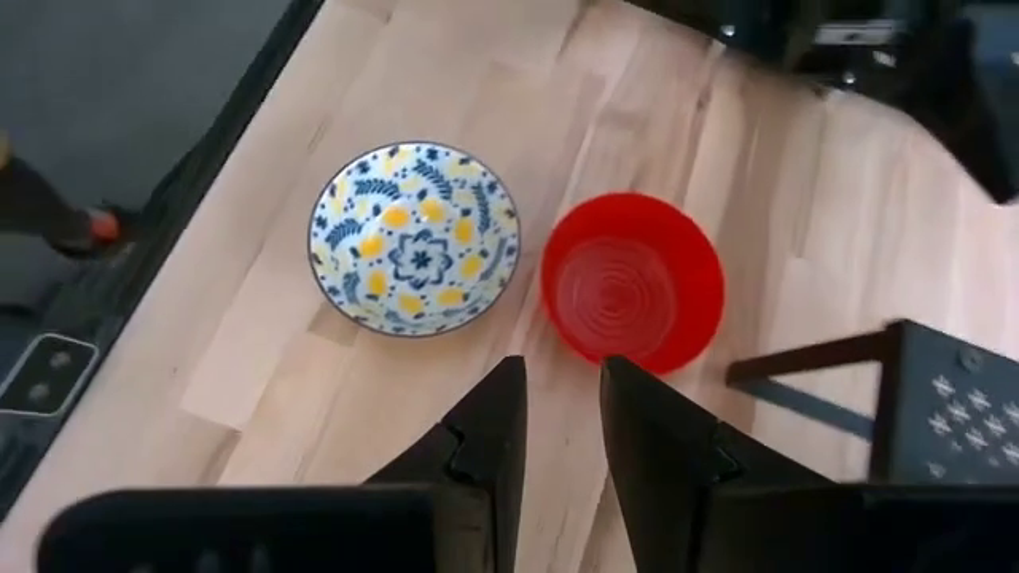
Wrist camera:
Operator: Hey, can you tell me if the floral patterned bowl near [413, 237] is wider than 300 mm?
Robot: No
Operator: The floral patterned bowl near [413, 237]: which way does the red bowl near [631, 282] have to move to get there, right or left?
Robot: Left
